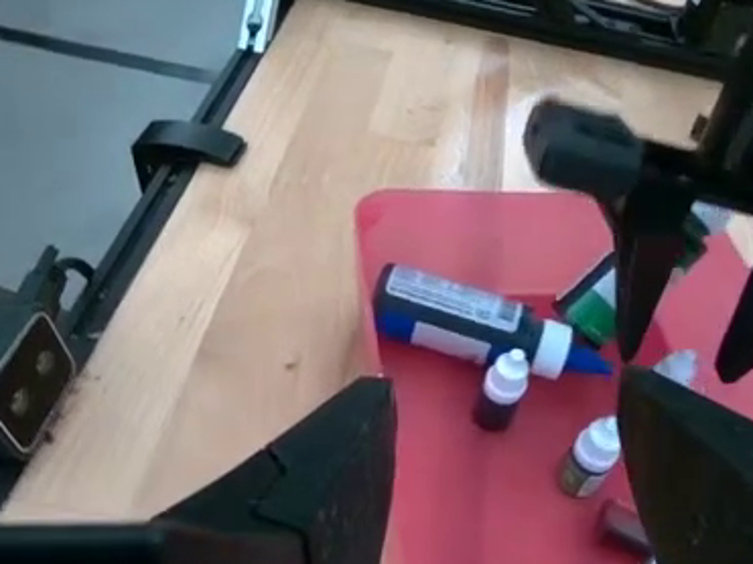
How far would the fingers have to move in a straight line to touch the larger blue-labelled bottle @ (453,309), in cm?
About 19.2 cm.
